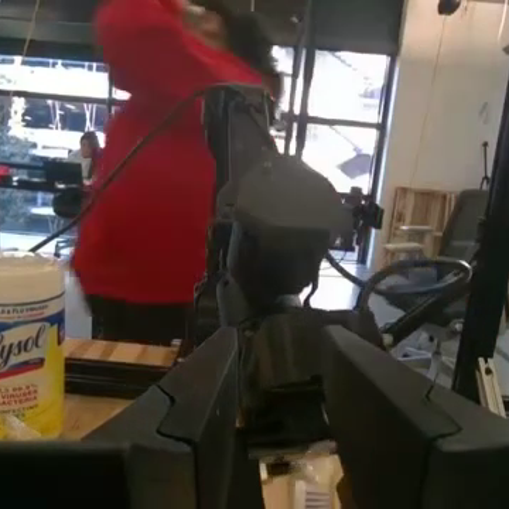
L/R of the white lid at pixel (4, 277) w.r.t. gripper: left
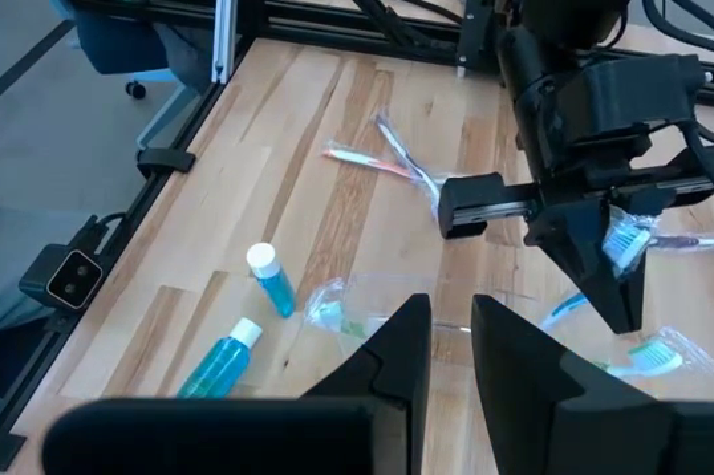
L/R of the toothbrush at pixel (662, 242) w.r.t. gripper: right
